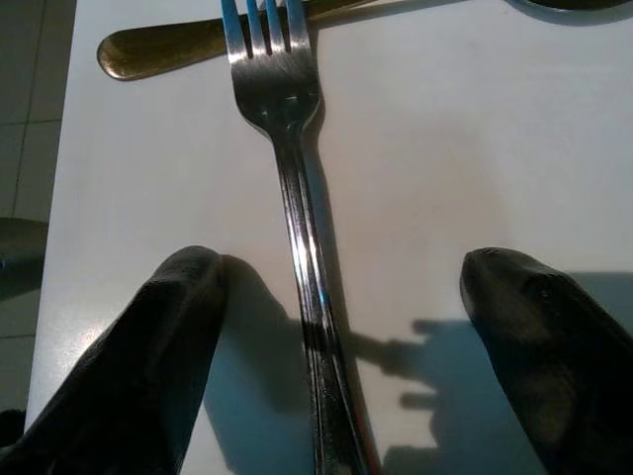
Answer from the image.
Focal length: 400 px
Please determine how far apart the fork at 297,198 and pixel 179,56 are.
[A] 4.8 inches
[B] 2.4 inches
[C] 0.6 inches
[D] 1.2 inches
B
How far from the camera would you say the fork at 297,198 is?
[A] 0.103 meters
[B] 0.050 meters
A
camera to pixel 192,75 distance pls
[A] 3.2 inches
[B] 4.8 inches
B
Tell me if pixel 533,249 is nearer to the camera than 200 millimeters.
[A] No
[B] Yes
B
